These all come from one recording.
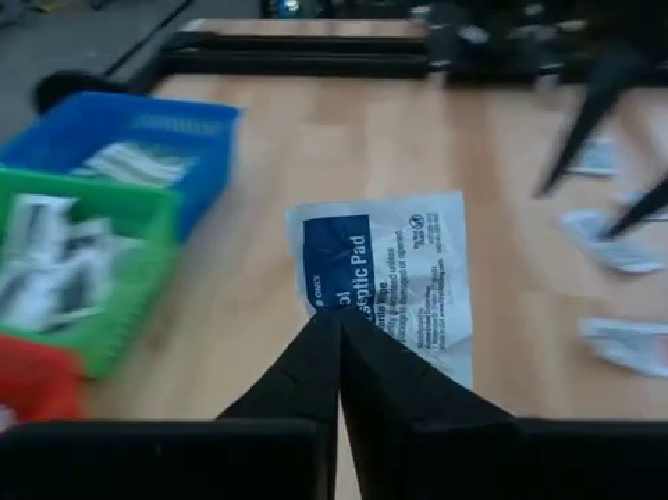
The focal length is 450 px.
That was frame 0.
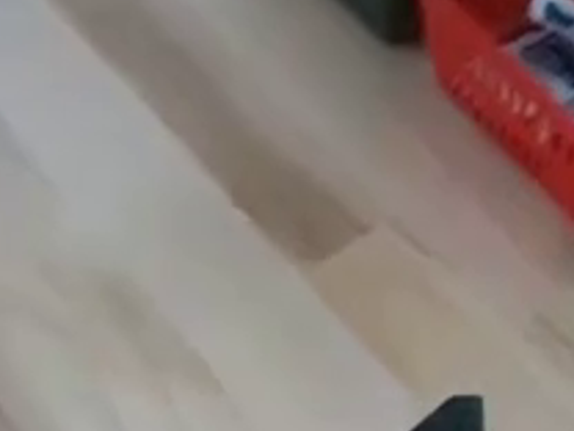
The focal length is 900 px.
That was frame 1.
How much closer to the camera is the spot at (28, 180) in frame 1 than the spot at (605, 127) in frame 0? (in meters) 0.076 meters.
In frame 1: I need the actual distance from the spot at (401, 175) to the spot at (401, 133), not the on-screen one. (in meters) 0.021 meters.
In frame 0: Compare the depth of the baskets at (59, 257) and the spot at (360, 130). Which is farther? The spot at (360, 130).
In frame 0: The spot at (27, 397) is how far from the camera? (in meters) 0.212 meters.
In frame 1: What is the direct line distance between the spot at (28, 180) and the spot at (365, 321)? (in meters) 0.130 meters.
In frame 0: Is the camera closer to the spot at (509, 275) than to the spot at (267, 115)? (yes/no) Yes.
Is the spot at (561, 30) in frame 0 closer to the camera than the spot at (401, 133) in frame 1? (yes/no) No.
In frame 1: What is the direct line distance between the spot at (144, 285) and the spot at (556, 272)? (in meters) 0.140 meters.
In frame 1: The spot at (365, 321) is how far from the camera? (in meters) 0.300 meters.
